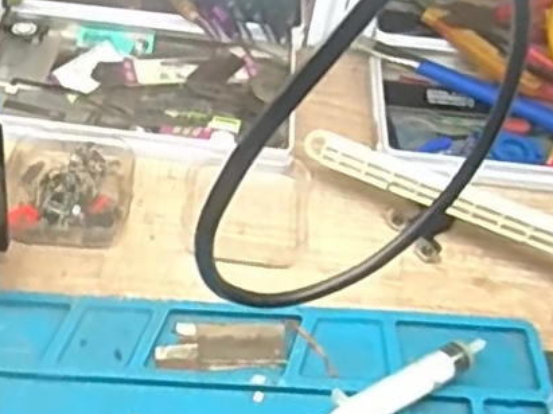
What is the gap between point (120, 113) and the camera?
1.535 ft

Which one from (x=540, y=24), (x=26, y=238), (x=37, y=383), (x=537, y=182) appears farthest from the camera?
(x=540, y=24)

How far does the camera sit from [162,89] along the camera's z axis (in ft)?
1.57

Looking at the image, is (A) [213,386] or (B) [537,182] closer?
(A) [213,386]

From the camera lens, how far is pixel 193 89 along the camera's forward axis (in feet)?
1.58

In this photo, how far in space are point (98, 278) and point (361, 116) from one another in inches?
7.09

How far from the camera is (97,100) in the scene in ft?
1.55

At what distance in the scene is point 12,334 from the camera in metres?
0.37

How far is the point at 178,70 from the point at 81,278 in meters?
0.15

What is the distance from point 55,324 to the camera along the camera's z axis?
1.225 feet

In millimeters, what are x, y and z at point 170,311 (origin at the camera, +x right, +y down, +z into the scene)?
(-48, 47, 386)

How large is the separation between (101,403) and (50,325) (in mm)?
43

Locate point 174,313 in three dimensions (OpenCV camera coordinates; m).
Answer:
(-0.046, 0.048, 0.386)

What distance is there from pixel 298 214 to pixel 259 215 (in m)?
0.02

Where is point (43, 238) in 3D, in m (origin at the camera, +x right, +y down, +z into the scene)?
(-0.112, 0.016, 0.407)

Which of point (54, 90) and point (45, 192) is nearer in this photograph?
point (45, 192)

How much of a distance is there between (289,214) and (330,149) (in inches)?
1.53

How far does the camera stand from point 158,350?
0.38 m

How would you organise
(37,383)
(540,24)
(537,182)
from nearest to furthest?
(37,383) → (537,182) → (540,24)

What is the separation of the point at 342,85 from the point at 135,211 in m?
0.15

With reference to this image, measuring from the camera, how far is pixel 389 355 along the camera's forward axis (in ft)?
1.28

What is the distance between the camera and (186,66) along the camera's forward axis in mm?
494

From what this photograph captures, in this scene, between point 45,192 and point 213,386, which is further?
point 45,192
